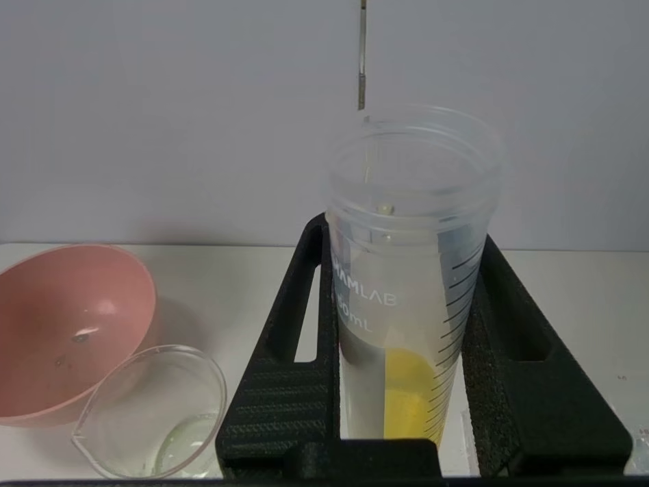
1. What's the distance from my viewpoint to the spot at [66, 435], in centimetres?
37.3
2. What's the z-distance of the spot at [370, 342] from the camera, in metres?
0.099
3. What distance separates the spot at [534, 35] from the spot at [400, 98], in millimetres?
101
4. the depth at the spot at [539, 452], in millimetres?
60
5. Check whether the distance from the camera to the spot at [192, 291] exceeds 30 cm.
Yes
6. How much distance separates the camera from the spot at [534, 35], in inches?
11.5
